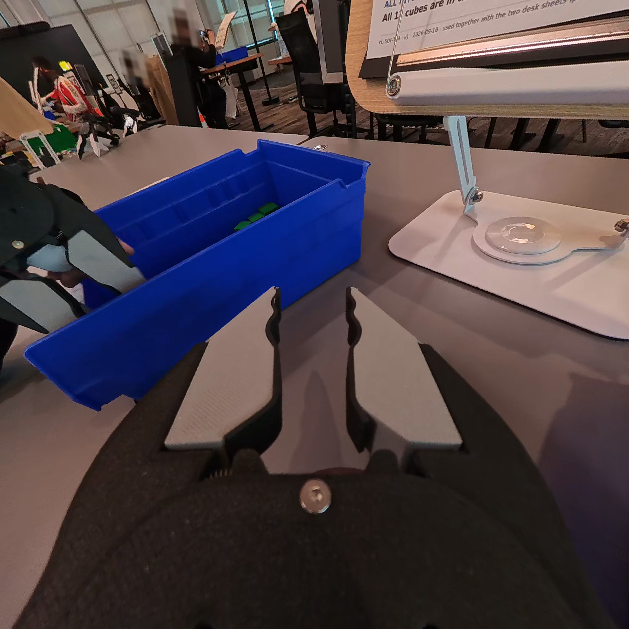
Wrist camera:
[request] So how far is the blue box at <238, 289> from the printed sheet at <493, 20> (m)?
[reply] 0.236 meters.
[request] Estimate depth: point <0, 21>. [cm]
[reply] 412.5 centimeters.
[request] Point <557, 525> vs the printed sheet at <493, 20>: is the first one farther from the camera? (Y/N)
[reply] N.
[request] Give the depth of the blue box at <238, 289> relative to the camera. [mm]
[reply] 219 millimeters.
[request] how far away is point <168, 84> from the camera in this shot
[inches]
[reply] 134.3 inches.
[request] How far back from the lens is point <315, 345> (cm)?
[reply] 24.0 centimeters.
